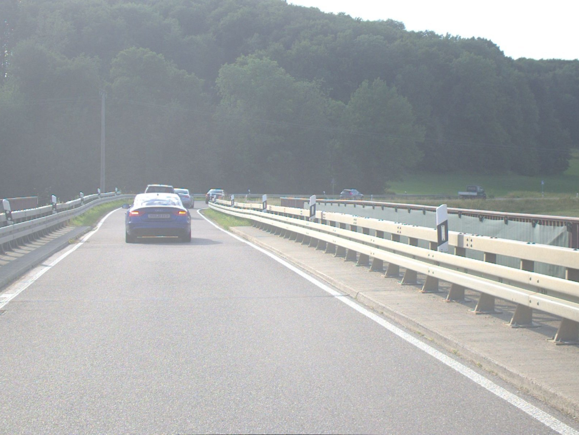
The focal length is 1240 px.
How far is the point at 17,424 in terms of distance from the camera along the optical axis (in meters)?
7.60

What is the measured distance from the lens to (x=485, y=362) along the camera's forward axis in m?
10.1

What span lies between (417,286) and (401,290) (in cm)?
56

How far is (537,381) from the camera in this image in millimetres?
8944

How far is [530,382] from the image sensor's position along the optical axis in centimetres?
900

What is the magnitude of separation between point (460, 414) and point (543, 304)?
14.8 ft

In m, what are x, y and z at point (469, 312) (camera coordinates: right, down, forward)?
(1.87, 0.98, 12.92)

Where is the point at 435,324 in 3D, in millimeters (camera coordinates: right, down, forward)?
(1457, 1065, 12403)

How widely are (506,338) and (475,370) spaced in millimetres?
1188

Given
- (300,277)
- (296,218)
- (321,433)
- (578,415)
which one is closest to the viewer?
(321,433)

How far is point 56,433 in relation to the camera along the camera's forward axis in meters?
7.36

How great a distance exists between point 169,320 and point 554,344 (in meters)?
4.51

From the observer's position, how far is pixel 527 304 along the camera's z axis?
12.1m

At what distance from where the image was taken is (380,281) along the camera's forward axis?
656 inches

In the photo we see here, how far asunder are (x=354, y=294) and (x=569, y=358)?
269 inches

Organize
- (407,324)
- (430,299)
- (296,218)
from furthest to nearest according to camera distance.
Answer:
(296,218) → (430,299) → (407,324)

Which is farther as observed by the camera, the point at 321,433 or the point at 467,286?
the point at 467,286

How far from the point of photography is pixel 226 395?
8.65 m

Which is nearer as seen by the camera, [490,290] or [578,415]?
[578,415]

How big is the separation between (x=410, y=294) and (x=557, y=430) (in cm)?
742

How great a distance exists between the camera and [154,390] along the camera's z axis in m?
8.72

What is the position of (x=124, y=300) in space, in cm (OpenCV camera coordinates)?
(-206, 103, 1548)

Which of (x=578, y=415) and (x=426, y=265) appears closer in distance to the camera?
(x=578, y=415)
